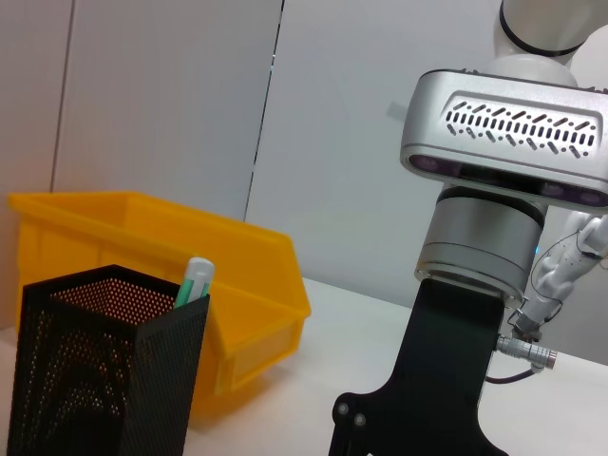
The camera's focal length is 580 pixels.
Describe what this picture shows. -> A robot arm with a silver camera unit and a black attachment is over a white surface, with a yellow bin and a black mesh pen holder to the left and part of another robot arm in the background.
The spot @ (x=195, y=281) to the spot at (x=471, y=299), how far (cm)? No need to be exact. -> 15 cm
So is the spot @ (x=195, y=281) further from the camera than 69 cm, would you say? -> no
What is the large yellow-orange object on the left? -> A plastic storage bin
distance from camera to the spot at (x=471, y=299) (cm)? No need to be exact. -> 26 cm
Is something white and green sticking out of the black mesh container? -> Yes, it is
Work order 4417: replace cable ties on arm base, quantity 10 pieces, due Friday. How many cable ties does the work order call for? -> 10 pieces
